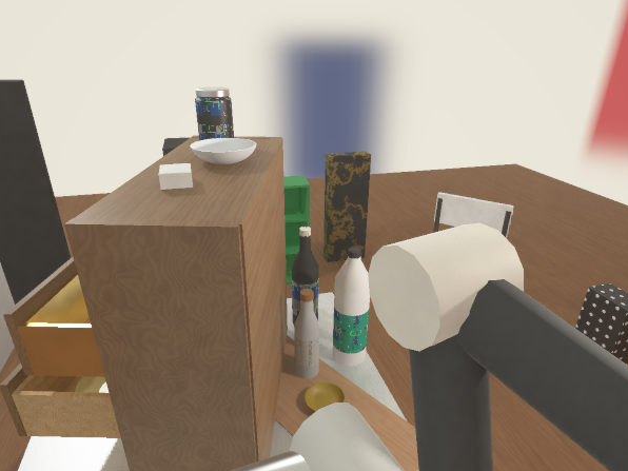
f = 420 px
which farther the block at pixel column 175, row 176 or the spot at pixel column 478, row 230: The block at pixel column 175, row 176.
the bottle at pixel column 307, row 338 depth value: 975 millimetres.
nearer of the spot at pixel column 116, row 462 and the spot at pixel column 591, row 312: The spot at pixel column 116, row 462.
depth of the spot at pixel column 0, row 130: 1459 millimetres.
